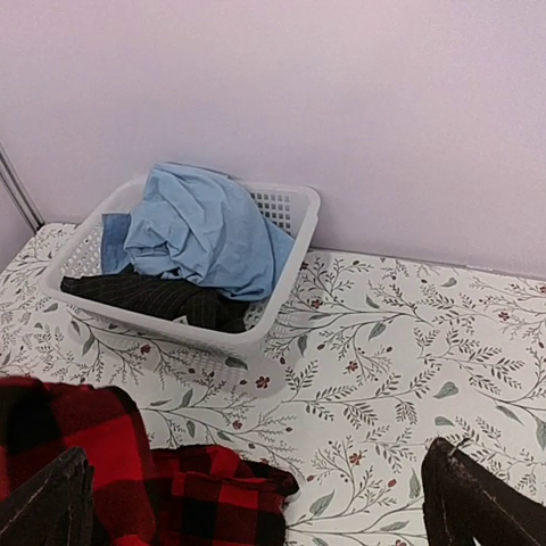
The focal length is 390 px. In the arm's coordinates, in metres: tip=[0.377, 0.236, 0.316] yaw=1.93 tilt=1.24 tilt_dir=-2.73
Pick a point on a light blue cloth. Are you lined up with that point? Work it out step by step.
Light blue cloth: at (198, 230)
Going straight down, the gripper lands: below the image
Gap right in the image: about -0.101 m
Gap up in the image: about 0.359 m
Image right, in the arm's axes = (cos(yaw), sin(yaw)) = (cos(1.93), sin(1.93)) = (-0.352, 0.936)
Image up, in the arm's axes = (-sin(yaw), cos(yaw)) = (-0.936, -0.352)
Move = gap right * image right + gap up * image up = -0.101 * (-0.352, 0.936) + 0.359 * (-0.936, -0.352) = (-0.300, -0.221) m
Target = tip + move = (0.377, 0.236) + (-0.300, -0.221) = (0.077, 0.015) m
Distance to move = sqrt((-0.300)^2 + (-0.221)^2) = 0.373 m
Lined up (within 0.02 m)? 0.373 >= 0.02, so no
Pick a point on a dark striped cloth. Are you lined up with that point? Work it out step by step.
Dark striped cloth: at (130, 290)
Going straight down, the gripper lands: below the image
Gap right in the image: about -0.203 m
Gap up in the image: about 0.308 m
Image right, in the arm's axes = (cos(yaw), sin(yaw)) = (cos(1.93), sin(1.93)) = (-0.352, 0.936)
Image up, in the arm's axes = (-sin(yaw), cos(yaw)) = (-0.936, -0.352)
Move = gap right * image right + gap up * image up = -0.203 * (-0.352, 0.936) + 0.308 * (-0.936, -0.352) = (-0.217, -0.298) m
Target = tip + move = (0.377, 0.236) + (-0.217, -0.298) = (0.160, -0.062) m
Distance to move = sqrt((-0.217)^2 + (-0.298)^2) = 0.369 m
Lined up (within 0.02 m)? 0.369 >= 0.02, so no
